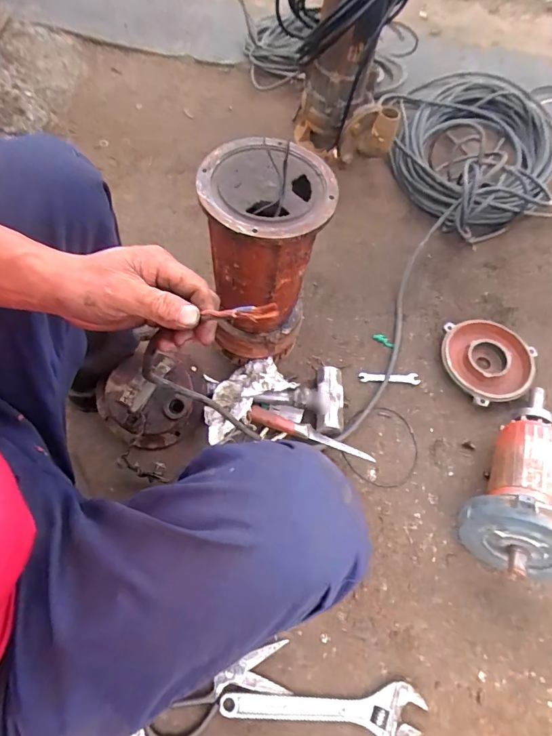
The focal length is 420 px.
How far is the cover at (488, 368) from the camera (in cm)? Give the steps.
Edge pixels: (440, 354), (537, 354)
Physical span parallel to the image plane ≈ 20.0 cm
Span in the image = 537 - 440 = 97 px
Depth = focal length * physical span / span in the image = 420 * 20.0 / 97 = 86.6 cm
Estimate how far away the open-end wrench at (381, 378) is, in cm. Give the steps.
Edge pixels: (357, 378), (420, 379)
Physical span parallel to the image plane ≈ 12.8 cm
Span in the image = sqrt((420 - 357)^2 + (379 - 378)^2) = 63 px
Depth = focal length * physical span / span in the image = 420 * 12.8 / 63 = 85.3 cm
